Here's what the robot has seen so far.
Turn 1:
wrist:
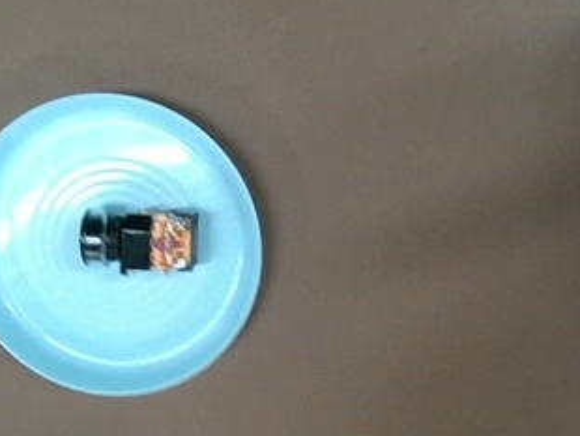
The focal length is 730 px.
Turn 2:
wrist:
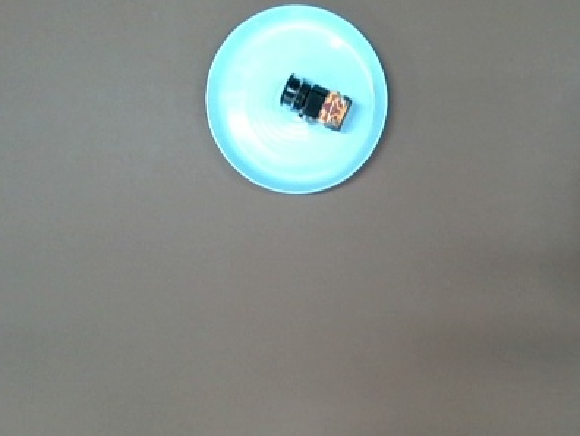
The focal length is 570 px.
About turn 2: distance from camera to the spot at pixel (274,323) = 63.0 centimetres
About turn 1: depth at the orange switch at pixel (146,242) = 43.4 centimetres
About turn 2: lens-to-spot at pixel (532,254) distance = 58.3 centimetres
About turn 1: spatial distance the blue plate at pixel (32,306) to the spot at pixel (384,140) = 24.4 centimetres
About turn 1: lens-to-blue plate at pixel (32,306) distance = 46.3 centimetres
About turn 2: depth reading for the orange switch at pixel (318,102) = 58.0 centimetres
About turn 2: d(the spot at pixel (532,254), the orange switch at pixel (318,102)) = 27.6 centimetres
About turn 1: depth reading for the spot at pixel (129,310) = 46.2 centimetres
